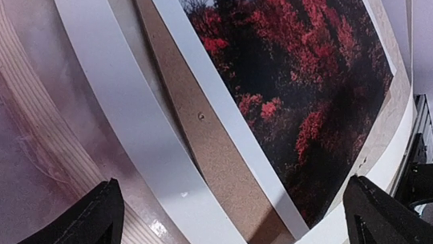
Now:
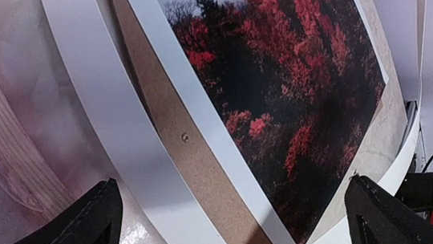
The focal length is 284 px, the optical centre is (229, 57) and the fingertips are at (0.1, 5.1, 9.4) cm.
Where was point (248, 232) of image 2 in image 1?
[261, 211]
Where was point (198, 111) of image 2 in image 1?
[213, 92]
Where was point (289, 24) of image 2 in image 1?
[297, 15]
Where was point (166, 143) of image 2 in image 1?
[184, 121]
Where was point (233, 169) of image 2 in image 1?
[246, 149]
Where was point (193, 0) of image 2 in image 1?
out of view
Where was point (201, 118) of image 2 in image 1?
[215, 99]
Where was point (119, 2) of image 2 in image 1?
out of view
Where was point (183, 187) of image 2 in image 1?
[193, 175]
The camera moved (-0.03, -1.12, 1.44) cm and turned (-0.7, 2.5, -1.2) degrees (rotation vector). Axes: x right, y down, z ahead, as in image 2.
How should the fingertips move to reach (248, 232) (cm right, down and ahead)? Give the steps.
Same point in image 1: (261, 211)
Lens distortion: too large to triangulate
Depth ≈ 16.4 cm
Right of the camera ≈ 1.2 cm
Down from the camera ≈ 11.6 cm
From the fingertips = (right, down, depth) - fingertips = (1.2, 11.6, 16.4) - (0.1, 5.1, 9.4) = (1.1, 6.5, 7.0) cm
Between the fingers? no
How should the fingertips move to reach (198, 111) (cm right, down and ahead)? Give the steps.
Same point in image 1: (213, 92)
Lens distortion: small
Corrected for the turn = (213, 92) rotated by (0.7, -2.5, 1.2) degrees = (200, 88)
Disparity in y = 88 - 111 = -23 px
Pixels from centre = 88 - 57 = 31 px
Depth = (focal length × move down - pixels from centre × move ahead) / disparity = (284 × (-1.12) - 31 × 1.44) / (-23) = (-318.08 - 44.64) / (-23) = -362.72 / (-23) = 15.8 cm
Right of the camera = (x - centre x) × depth / focal length = (198 - 229) × 15.8 / 284 = -1.7 cm
Down from the camera = (y - centre y) × depth / focal length = (111 - 57) × 15.8 / 284 = 3.0 cm
From the fingertips = (right, down, depth) - fingertips = (-1.7, 3.0, 15.8) - (0.1, 5.1, 9.4) = (-1.8, -2.1, 6.4) cm
Between the fingers? no
